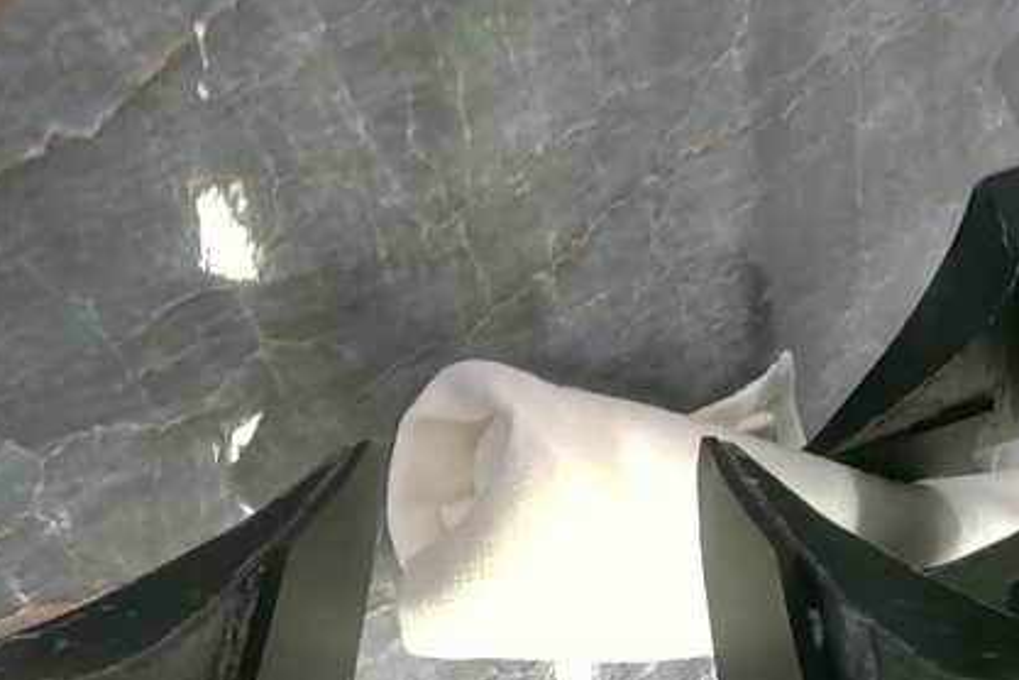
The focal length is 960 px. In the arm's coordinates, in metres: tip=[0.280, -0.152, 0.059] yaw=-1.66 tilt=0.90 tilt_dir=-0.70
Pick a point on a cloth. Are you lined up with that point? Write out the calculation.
Cloth: at (541, 502)
Where the gripper would land, going straight down: (405, 412)
Error right in the image ≈ 0.013 m
Error up in the image ≈ -0.013 m
Image right, in the arm's axes = (cos(yaw), sin(yaw)) = (cos(-1.66), sin(-1.66)) = (-0.089, -0.996)
Image up, in the arm's axes = (-sin(yaw), cos(yaw)) = (0.996, -0.089)
Move = error right · image right + error up · image up = 0.013 · (-0.089, -0.996) + (-0.013) · (0.996, -0.089) = (-0.014, -0.012) m
New position = tip + move = (0.280, -0.152) + (-0.014, -0.012) = (0.266, -0.164) m
Distance to move = √((-0.014)² + (-0.012)²) = 0.018 m
Lined up (within 0.02 m)? 0.018 < 0.02, so yes
